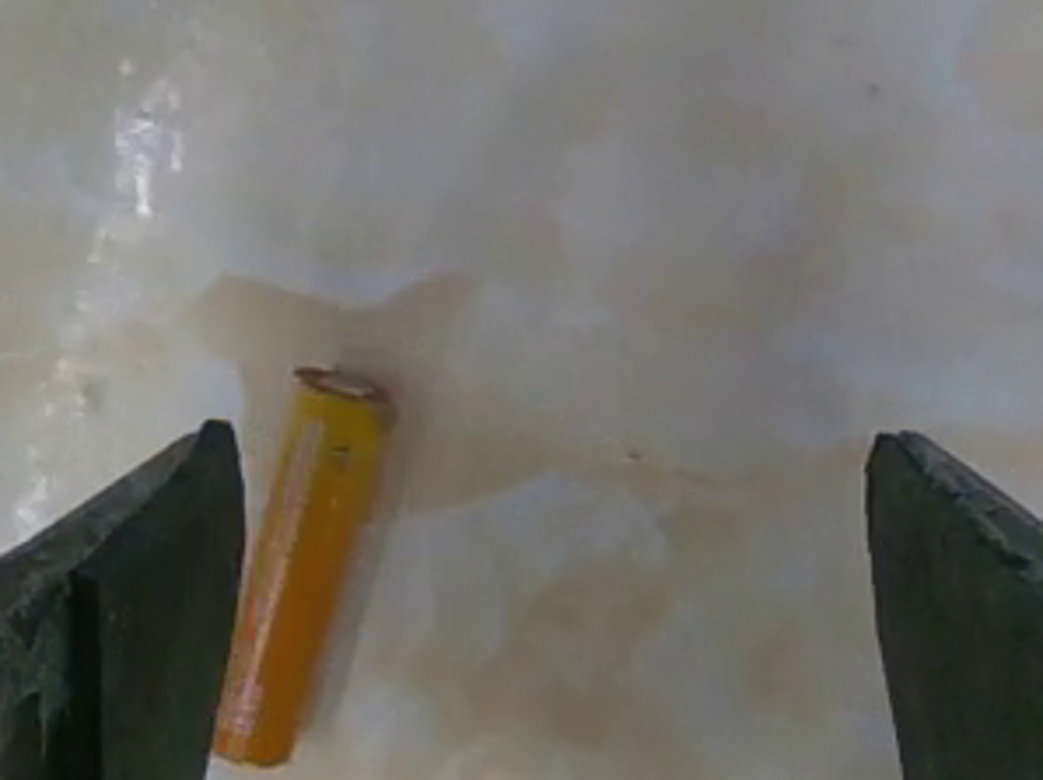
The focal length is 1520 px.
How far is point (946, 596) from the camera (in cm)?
11.8
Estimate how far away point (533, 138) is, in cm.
16.5
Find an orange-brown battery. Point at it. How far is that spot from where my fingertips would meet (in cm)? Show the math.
Where the fingertips would meet: pixel (551, 467), depth ≈ 14.9 cm
Orange-brown battery: pixel (327, 466), depth ≈ 16.2 cm
Forward = object depth - fingertip depth = 16.2 - 14.9 = 1.3 cm
Right of the fingertips ≈ -2.4 cm
Down from the fingertips ≈ 0.2 cm
Distance = √(forward² + right² + down²) = √(1.3² + (-2.4)² + 0.2²) = 2.7 cm
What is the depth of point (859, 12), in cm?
16.1
